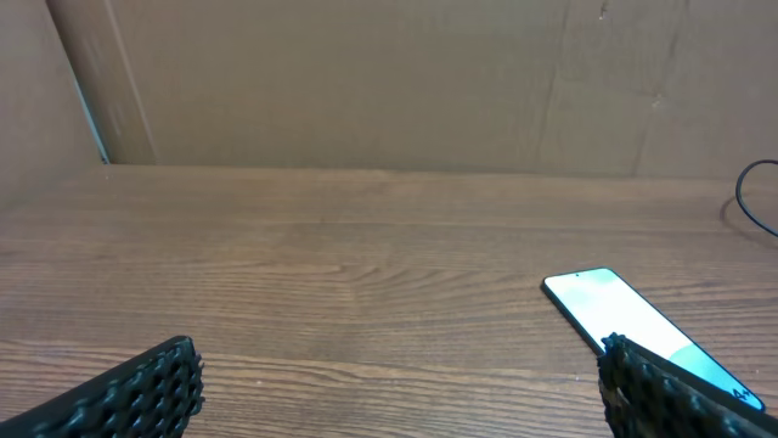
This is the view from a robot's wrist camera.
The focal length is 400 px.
Robot, is the phone seen at [598, 302] under 0.2 m from your finger tips? Format: JSON -> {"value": false}
